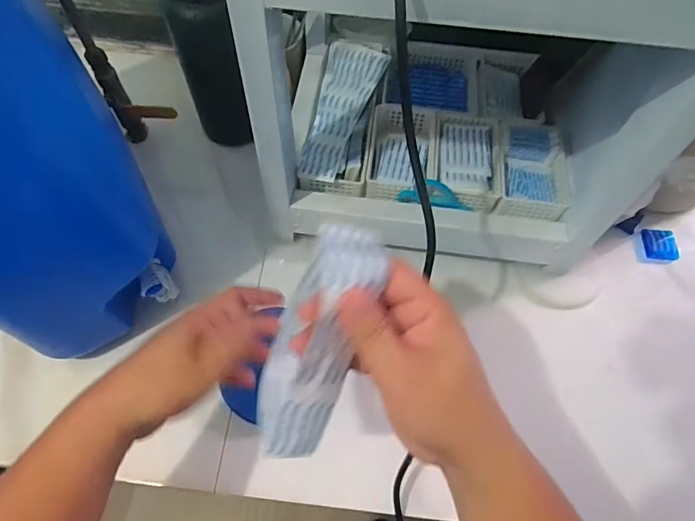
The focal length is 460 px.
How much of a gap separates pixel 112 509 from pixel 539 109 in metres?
1.285

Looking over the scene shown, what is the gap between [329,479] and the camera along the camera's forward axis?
1.544 feet

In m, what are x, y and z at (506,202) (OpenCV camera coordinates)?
(0.177, -0.065, 0.518)

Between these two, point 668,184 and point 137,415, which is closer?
point 137,415

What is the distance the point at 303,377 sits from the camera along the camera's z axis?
0.291m

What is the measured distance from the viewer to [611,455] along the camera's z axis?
474 mm

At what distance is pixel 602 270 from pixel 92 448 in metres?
0.553

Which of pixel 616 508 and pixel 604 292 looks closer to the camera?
pixel 616 508

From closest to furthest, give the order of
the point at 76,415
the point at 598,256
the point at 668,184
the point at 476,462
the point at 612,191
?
1. the point at 476,462
2. the point at 76,415
3. the point at 612,191
4. the point at 668,184
5. the point at 598,256

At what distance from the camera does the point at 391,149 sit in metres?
0.559

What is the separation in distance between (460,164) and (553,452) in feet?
1.102

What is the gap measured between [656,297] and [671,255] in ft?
0.217

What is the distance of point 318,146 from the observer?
52.5cm

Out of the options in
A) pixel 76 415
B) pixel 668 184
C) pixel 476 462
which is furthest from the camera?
pixel 668 184

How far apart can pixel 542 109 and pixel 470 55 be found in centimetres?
12.9

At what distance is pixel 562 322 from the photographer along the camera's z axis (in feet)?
1.759

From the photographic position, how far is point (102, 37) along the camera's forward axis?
2.336ft

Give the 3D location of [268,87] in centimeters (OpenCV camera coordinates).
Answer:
(-6.2, -13.6, 36.6)

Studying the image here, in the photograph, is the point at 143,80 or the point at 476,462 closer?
the point at 476,462

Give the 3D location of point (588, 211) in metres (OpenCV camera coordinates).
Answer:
(0.245, -0.049, 0.473)

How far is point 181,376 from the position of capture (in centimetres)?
32.4

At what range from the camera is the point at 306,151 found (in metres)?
0.520

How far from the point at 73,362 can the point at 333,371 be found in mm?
369
